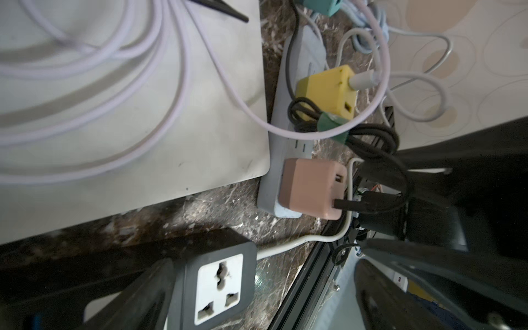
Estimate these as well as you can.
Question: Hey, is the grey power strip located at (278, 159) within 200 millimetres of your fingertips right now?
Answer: yes

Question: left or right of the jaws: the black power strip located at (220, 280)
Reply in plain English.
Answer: Relative to the gripper, the black power strip located at (220, 280) is on the left.

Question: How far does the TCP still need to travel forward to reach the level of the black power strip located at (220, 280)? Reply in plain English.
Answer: In the gripper's forward direction, the gap from the tips to the black power strip located at (220, 280) measures 17 millimetres.

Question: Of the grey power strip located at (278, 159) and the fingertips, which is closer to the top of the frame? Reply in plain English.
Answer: The grey power strip located at (278, 159) is nearer the top of the frame than the fingertips.

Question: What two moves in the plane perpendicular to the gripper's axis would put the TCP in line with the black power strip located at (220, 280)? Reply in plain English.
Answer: The sideways and vertical offset from the gripper's axis to the black power strip located at (220, 280) is 28 millimetres to the left and 34 millimetres down.

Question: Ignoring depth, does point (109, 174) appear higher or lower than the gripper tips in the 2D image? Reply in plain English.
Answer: Point (109, 174) is higher in the 2D image.

